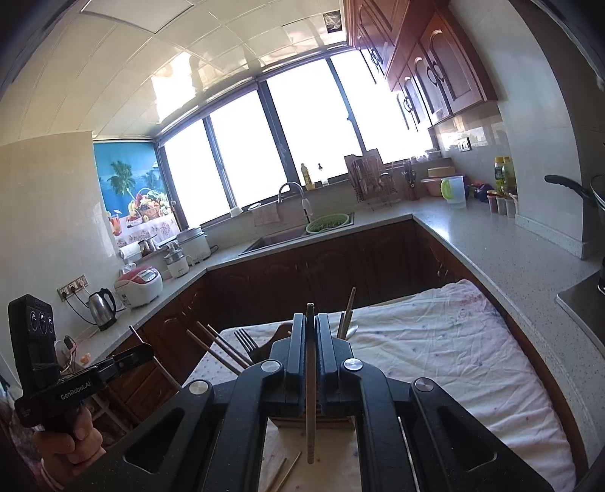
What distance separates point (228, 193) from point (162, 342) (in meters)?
1.53

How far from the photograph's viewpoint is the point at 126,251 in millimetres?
1420

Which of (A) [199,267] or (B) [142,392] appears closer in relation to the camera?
(B) [142,392]

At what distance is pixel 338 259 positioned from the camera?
1370 millimetres

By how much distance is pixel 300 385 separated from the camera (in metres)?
0.07

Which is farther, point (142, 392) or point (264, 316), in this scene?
point (264, 316)

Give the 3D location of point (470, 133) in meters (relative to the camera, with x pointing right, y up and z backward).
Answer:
(1.007, 0.776, -1.012)

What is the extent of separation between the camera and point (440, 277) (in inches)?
33.95

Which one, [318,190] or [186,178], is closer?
[318,190]

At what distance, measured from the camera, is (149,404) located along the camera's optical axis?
825mm

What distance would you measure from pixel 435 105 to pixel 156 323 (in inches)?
74.17

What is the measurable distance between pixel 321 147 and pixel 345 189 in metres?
0.46

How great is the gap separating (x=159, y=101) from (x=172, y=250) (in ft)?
4.38

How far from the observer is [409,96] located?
1131 millimetres

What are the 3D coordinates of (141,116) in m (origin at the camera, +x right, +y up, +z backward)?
(-1.512, 1.309, -1.419)

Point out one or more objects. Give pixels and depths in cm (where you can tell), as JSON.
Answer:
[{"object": "wooden utensil holder", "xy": [281, 333]}, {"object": "darker wooden chopstick", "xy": [310, 435]}, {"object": "fork", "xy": [247, 340], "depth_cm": 34.8}]

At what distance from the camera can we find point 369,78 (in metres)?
1.51

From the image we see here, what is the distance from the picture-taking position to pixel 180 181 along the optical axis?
84.98 inches
